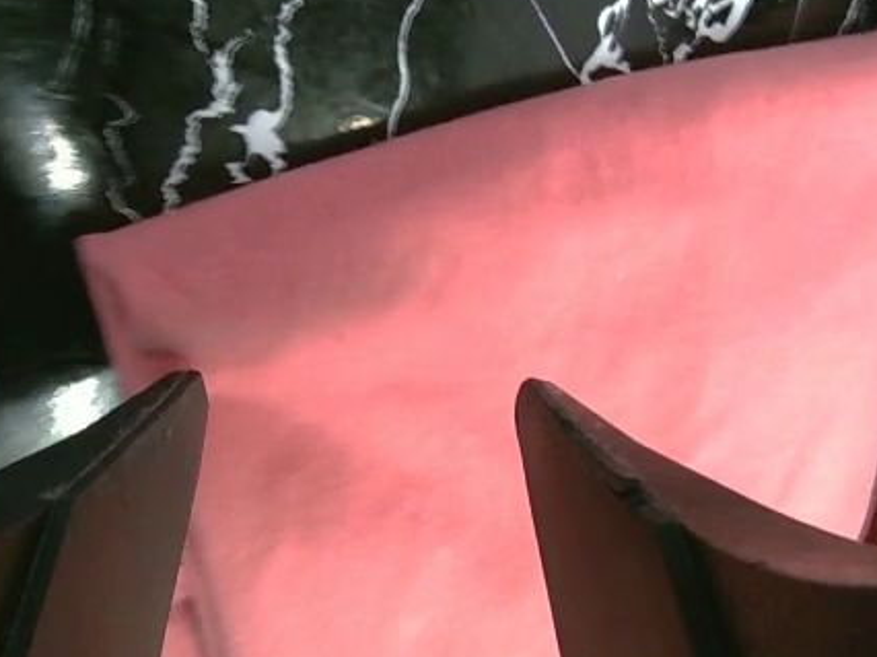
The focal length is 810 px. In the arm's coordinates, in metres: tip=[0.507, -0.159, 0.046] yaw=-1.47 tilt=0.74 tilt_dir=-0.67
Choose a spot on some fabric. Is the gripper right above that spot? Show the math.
Fabric: at (698, 246)
Going straight down, the gripper lands at: (317, 360)
Offset right in the image ≈ 0.104 m
Offset up in the image ≈ 0.011 m
Image right, in the arm's axes = (cos(yaw), sin(yaw)) = (cos(-1.47), sin(-1.47)) = (0.101, -0.995)
Image up, in the arm's axes = (-sin(yaw), cos(yaw)) = (0.995, 0.101)
Move = offset right · image right + offset up · image up = 0.104 · (0.101, -0.995) + 0.011 · (0.995, 0.101) = (0.021, -0.102) m
Goal = tip + move = (0.507, -0.159) + (0.021, -0.102) = (0.528, -0.261) m
Length of the move = √(0.021² + (-0.102)²) = 0.104 m
Lined up (within 0.02 m)? 0.104 ≥ 0.02, so no
